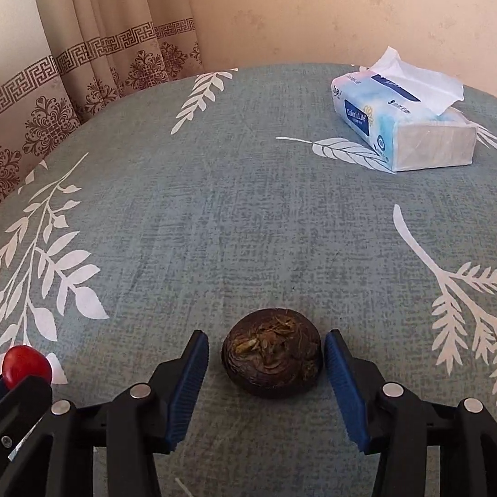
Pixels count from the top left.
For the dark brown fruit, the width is 0.04m.
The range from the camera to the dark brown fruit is 0.10m.
